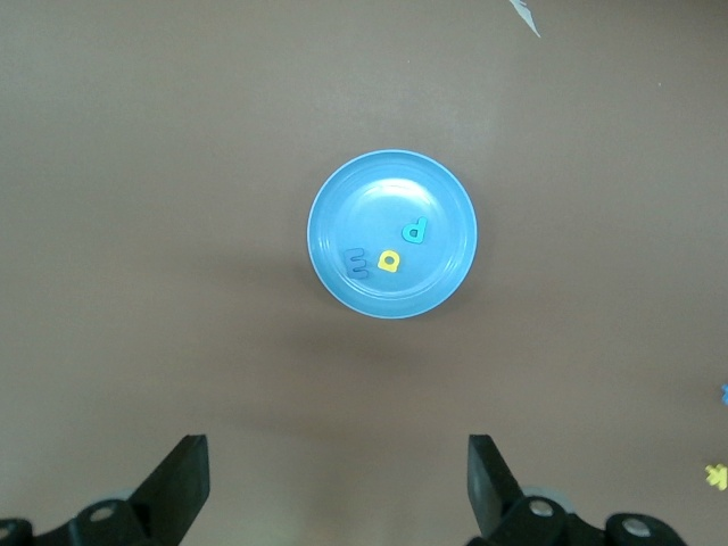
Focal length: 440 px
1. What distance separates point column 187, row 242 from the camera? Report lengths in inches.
Around 21.4 in
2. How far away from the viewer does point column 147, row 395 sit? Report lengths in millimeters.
Around 583 mm
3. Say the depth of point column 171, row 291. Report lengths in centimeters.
Around 55.5 cm
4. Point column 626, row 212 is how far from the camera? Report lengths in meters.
Around 0.525 m
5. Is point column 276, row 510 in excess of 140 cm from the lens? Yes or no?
No
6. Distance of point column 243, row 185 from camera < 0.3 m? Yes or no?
No
